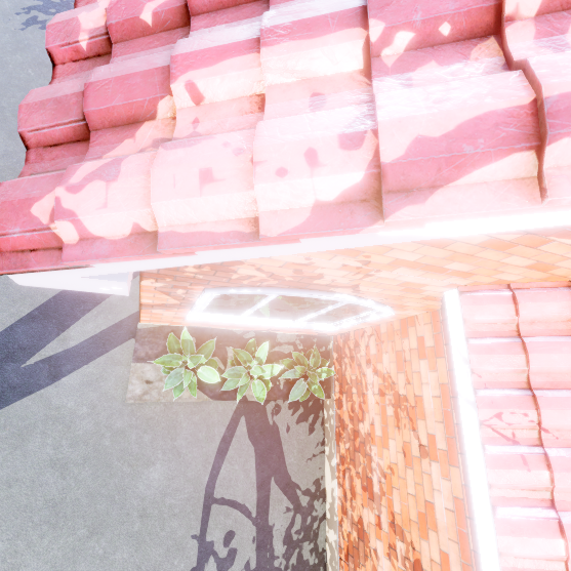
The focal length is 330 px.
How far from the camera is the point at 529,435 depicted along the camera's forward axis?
2.23 meters

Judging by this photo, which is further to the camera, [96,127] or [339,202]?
[96,127]

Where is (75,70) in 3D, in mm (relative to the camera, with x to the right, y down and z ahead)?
(-1120, -1157, 1790)

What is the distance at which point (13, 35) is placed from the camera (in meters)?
5.09

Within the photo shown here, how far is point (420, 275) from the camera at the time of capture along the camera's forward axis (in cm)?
237

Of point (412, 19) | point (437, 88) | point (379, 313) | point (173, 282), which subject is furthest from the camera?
point (379, 313)

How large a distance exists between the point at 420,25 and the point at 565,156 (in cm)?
66

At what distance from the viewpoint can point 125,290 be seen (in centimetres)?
178

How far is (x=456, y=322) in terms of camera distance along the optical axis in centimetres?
263

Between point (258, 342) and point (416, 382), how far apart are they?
7.71 feet

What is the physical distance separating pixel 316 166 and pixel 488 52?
0.70m

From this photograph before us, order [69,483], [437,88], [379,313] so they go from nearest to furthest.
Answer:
1. [437,88]
2. [379,313]
3. [69,483]

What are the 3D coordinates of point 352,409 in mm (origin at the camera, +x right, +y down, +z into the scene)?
(965, 1764, 4689)

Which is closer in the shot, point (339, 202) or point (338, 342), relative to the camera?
point (339, 202)

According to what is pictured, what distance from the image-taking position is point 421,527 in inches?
131

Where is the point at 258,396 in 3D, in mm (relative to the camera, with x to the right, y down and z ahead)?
(-356, 1535, 4641)

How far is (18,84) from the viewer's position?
493 cm

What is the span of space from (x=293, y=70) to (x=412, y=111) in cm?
54

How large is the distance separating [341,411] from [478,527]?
106 inches

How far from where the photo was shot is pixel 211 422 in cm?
474

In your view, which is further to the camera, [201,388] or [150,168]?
[201,388]

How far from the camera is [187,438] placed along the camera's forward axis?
4.58 meters

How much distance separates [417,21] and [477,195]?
0.66 metres
